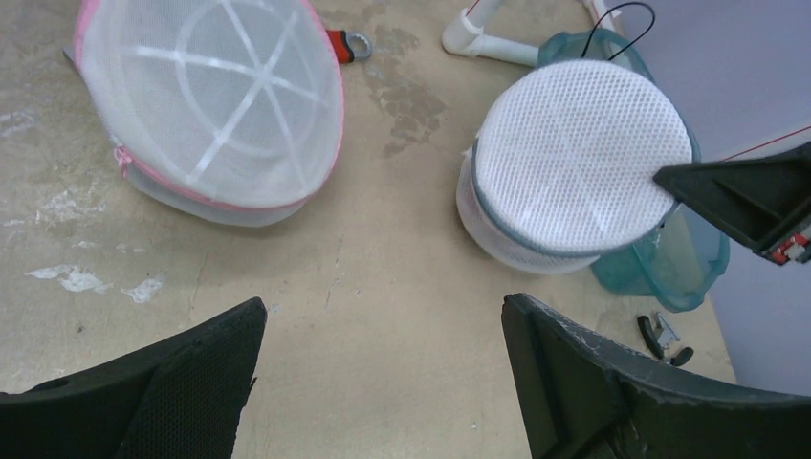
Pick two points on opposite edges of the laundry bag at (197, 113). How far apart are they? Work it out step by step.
Real size ≈ 14.7 cm
Edge pixels: (98, 113), (342, 113)
Size in pixels = 342 - 98 = 244 px
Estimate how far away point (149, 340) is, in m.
0.269
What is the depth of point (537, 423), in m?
0.124
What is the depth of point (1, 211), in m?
0.249
